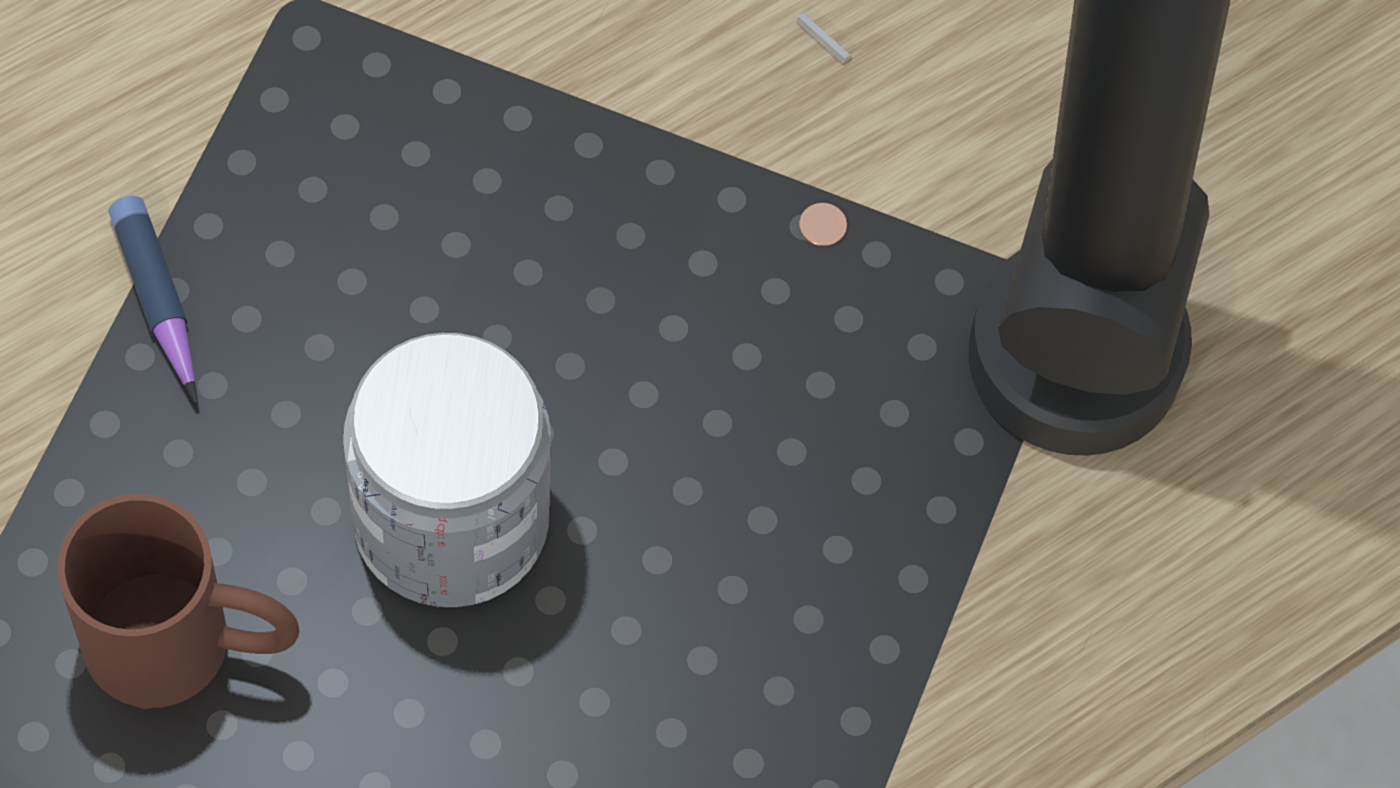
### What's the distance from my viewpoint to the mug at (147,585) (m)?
approx. 1.58 metres

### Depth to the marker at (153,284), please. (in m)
approx. 1.63 metres

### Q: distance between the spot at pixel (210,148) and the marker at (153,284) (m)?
approx. 0.09 metres

